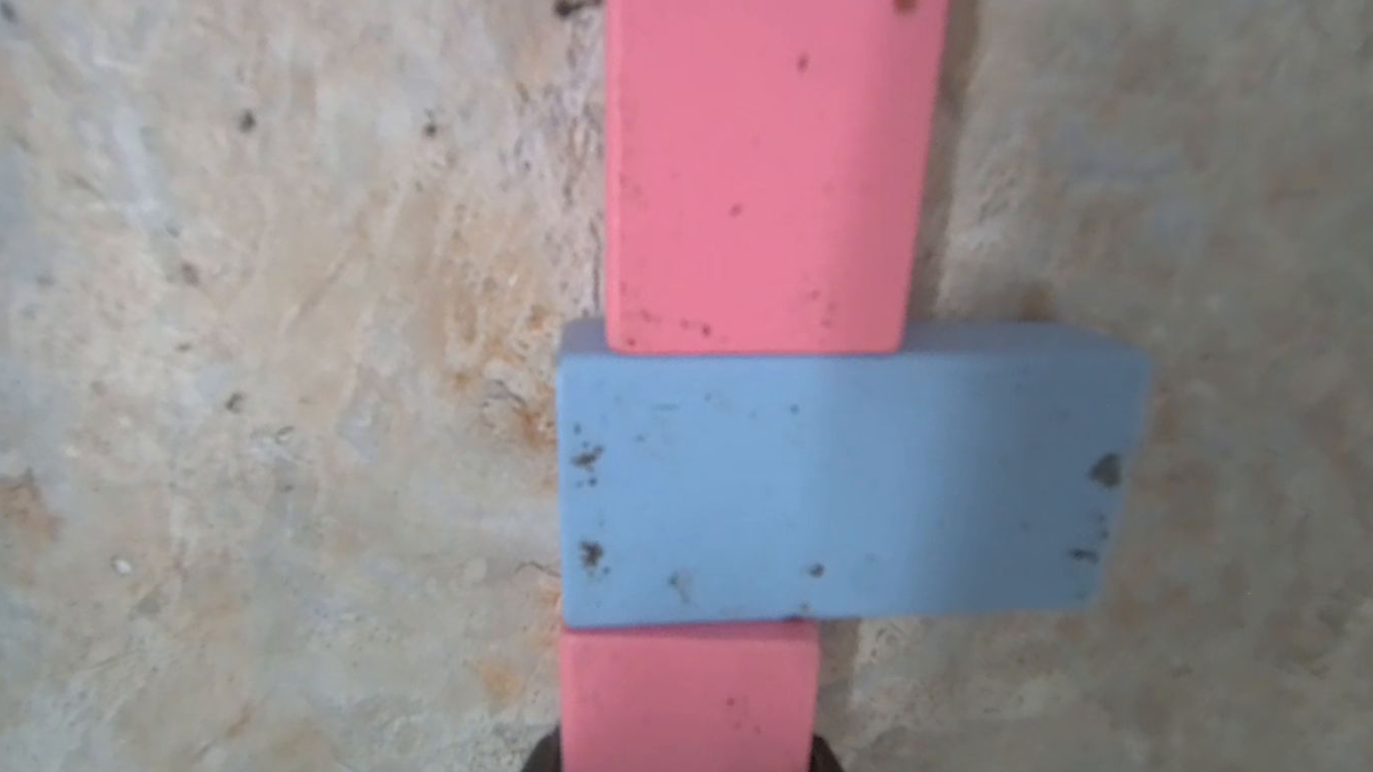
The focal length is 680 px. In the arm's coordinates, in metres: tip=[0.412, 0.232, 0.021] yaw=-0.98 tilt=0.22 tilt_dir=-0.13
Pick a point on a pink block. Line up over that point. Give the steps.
Pink block: pixel (685, 734)
Spot straight below the gripper: (676, 764)
Gap right in the image ~ -0.001 m
Gap up in the image ~ 0.018 m
Image right, in the arm's axes = (cos(yaw), sin(yaw)) = (cos(-0.98), sin(-0.98)) = (0.557, -0.830)
Image up, in the arm's axes = (-sin(yaw), cos(yaw)) = (0.830, 0.557)
Move = gap right * image right + gap up * image up = -0.001 * (0.557, -0.830) + 0.018 * (0.830, 0.557) = (0.014, 0.011) m
New position = tip + move = (0.412, 0.232) + (0.014, 0.011) = (0.426, 0.243) m
Distance to move = sqrt(0.014**2 + 0.011**2) = 0.018 m
Lined up before moving (within 0.02 m)? 0.018 < 0.02, so yes
